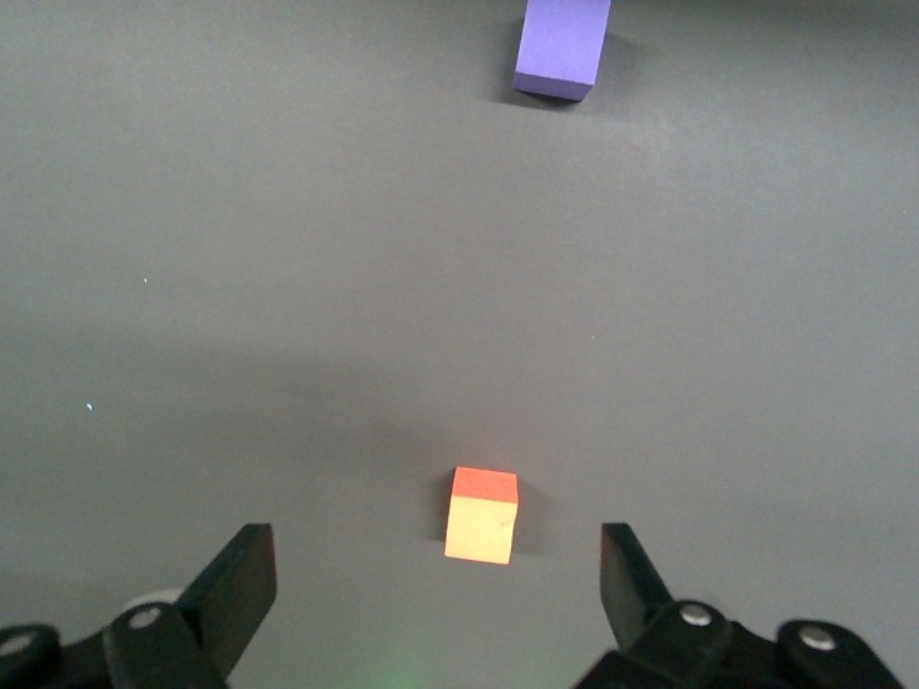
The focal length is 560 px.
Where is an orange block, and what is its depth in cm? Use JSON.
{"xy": [483, 514], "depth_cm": 49.8}
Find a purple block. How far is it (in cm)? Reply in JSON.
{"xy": [560, 48], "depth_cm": 41.2}
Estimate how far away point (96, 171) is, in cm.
51.1
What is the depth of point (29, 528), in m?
0.59
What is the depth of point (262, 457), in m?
0.56
